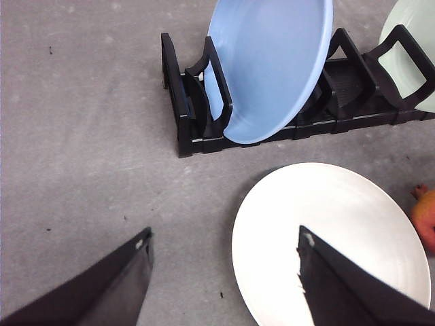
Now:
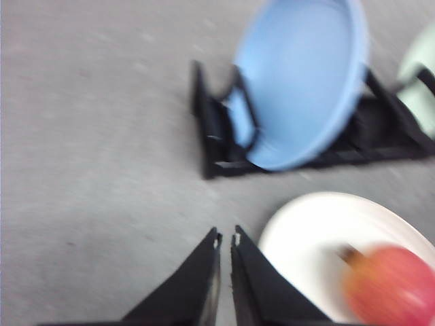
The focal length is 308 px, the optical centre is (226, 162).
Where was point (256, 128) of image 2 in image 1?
[230, 101]
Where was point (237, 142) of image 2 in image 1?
[211, 117]
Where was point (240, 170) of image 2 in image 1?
[216, 145]
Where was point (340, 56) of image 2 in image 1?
[307, 24]
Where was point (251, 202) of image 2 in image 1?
[227, 176]
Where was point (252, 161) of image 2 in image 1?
[227, 136]
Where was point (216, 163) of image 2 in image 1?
[191, 141]
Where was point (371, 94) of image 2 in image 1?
[350, 58]
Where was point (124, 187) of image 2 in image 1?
[99, 168]
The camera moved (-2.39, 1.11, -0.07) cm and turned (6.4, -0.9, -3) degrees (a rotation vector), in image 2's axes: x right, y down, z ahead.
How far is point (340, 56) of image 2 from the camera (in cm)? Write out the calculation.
Match in image 1: (307, 24)
Lens distortion: small
With the camera's turn undone = (307, 24) rotated by (-6.4, 0.9, 3) degrees = (315, 67)
Parallax in x = 315 - 340 = -25 px
Pixels from centre = 315 - 226 = 89 px
Depth = (focal length * move right - pixels from centre * move ahead) / parallax = (308 * (-2.39) - 89 * (-0.07)) / (-25) = (-736.12 - (-6.23)) / (-25) = -729.89 / (-25) = 29.2 cm
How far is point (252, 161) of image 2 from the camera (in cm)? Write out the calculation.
Match in image 1: (227, 136)
Lens distortion: small
With the camera's turn undone = (227, 136) rotated by (-6.4, 0.9, 3) degrees = (232, 171)
Parallax in x = 232 - 252 = -20 px
Pixels from centre = 232 - 226 = 6 px
Depth = (focal length * move right - pixels from centre * move ahead) / parallax = (308 * (-2.39) - 6 * (-0.07)) / (-20) = (-736.12 - (-0.42)) / (-20) = -735.7 / (-20) = 36.8 cm
